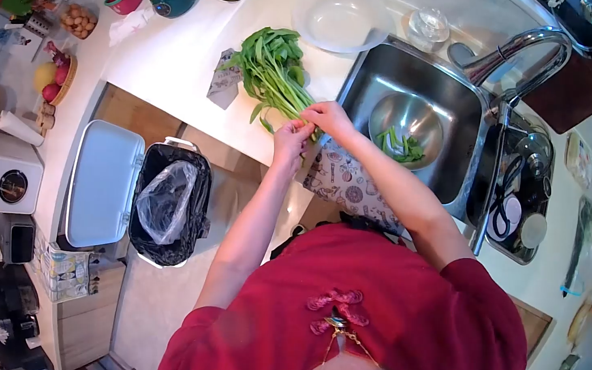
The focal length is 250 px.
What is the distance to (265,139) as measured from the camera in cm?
59.4

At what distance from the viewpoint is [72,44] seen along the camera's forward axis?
726mm

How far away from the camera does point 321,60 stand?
1.905 ft

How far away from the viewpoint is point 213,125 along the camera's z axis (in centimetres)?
59.9

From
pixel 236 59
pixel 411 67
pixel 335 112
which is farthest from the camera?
pixel 411 67

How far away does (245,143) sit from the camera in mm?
594

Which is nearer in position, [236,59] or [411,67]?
[236,59]

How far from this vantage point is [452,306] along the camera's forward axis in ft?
0.563

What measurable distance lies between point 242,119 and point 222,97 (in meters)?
0.086

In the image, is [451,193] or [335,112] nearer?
[335,112]

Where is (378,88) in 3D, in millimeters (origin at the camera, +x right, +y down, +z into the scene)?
(276, -314, 745)

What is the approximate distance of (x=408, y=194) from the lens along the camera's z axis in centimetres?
36.5

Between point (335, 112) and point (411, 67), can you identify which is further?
point (411, 67)

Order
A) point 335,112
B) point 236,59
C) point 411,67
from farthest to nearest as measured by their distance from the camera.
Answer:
point 411,67 → point 236,59 → point 335,112

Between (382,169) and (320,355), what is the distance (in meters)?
0.300

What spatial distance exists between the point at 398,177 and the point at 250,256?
271 millimetres

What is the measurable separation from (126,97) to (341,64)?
929mm

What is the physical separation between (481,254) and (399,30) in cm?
62.2

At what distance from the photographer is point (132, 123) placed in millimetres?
991

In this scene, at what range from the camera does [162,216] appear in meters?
0.827

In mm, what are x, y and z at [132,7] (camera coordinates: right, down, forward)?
(-682, -750, 674)

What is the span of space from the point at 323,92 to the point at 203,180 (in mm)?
407

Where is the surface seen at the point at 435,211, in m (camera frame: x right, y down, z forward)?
(0.219, 0.044, 0.345)
